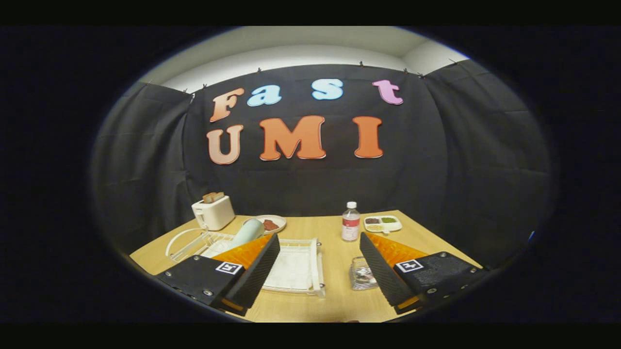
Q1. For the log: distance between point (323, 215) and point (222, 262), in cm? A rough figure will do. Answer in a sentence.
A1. Taking depth into account, point (323, 215) and point (222, 262) are 76 cm apart.

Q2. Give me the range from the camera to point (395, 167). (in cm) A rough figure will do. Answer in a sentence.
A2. The distance from the camera to point (395, 167) is 75 cm.

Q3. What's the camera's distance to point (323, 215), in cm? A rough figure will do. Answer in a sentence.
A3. The estimated depth of point (323, 215) from the camera is 81 cm.

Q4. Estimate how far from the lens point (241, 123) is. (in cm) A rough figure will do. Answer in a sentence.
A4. The camera is separated from point (241, 123) by 76 cm.

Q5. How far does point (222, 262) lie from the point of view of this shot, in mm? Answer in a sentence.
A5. Point (222, 262) has a depth from the camera of 75 mm.

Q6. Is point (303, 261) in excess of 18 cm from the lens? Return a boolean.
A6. True

